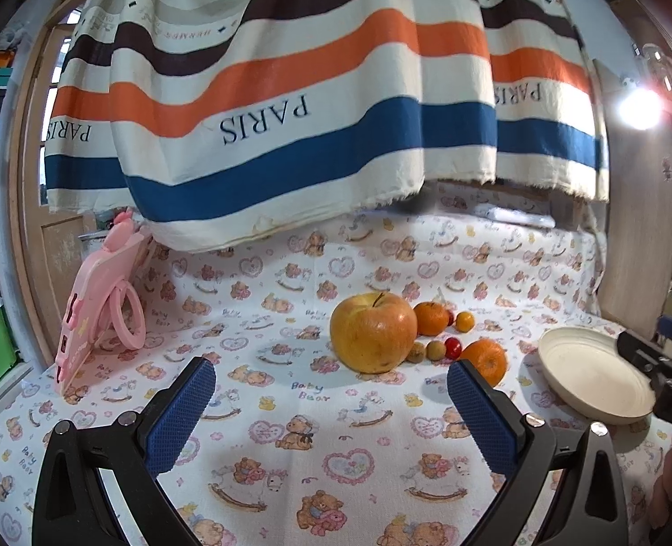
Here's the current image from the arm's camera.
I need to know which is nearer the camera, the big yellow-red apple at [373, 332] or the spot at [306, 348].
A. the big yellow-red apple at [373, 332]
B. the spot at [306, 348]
A.

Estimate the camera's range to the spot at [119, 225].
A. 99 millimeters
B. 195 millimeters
B.

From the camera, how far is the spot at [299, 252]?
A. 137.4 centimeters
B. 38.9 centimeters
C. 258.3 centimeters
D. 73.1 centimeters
B.

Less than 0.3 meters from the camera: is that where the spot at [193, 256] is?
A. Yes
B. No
B.

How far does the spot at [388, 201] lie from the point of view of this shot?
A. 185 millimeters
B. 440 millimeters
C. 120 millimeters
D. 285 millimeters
D.

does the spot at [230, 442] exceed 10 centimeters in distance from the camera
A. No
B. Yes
B.

